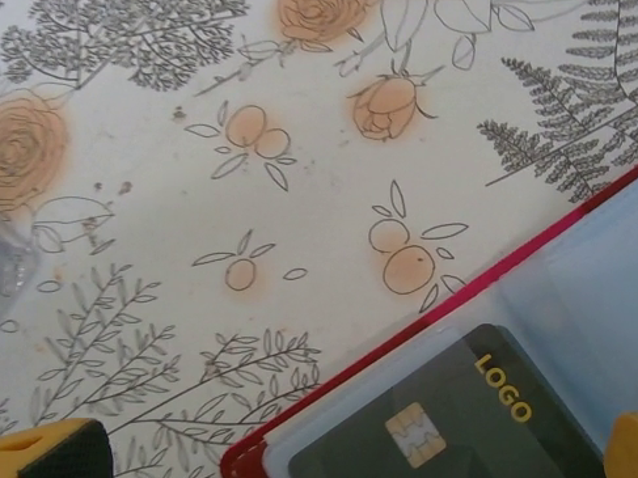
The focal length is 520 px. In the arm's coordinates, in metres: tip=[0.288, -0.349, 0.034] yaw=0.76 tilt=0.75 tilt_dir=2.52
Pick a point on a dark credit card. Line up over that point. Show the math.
Dark credit card: at (455, 453)
Where the gripper would land: (370, 436)
Error right in the picture: about 0.018 m
Error up in the picture: about -0.003 m
Picture right, in the arm's axes = (cos(yaw), sin(yaw)) = (cos(0.76), sin(0.76)) = (0.725, 0.689)
Picture up, in the arm's axes = (-sin(yaw), cos(yaw)) = (-0.689, 0.725)
Move = error right * picture right + error up * picture up = 0.018 * (0.725, 0.689) + (-0.003) * (-0.689, 0.725) = (0.015, 0.010) m
Goal = tip + move = (0.288, -0.349) + (0.015, 0.010) = (0.303, -0.339) m
Length of the move = sqrt(0.015^2 + 0.010^2) = 0.018 m
Lined up before moving (within 0.02 m)? 0.018 < 0.02, so yes
